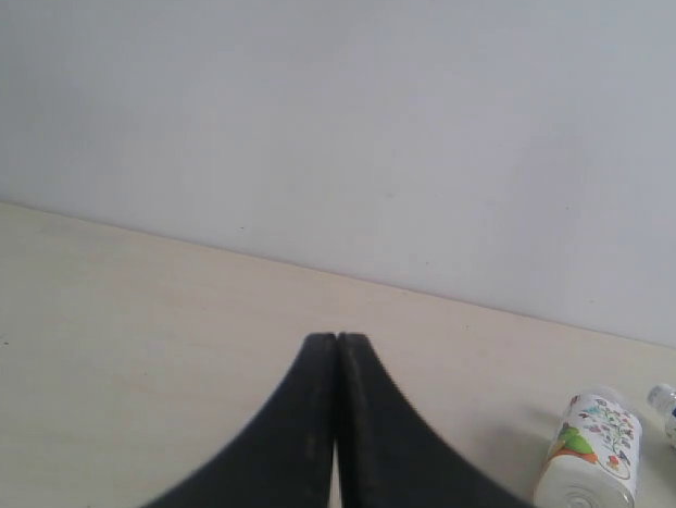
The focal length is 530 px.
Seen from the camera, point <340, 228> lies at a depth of 0.68 m.
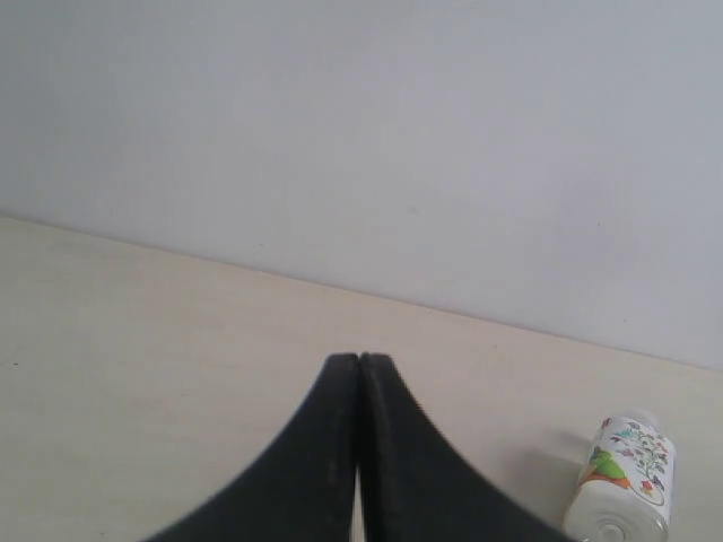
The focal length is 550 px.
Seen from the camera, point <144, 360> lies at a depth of 0.47 m.
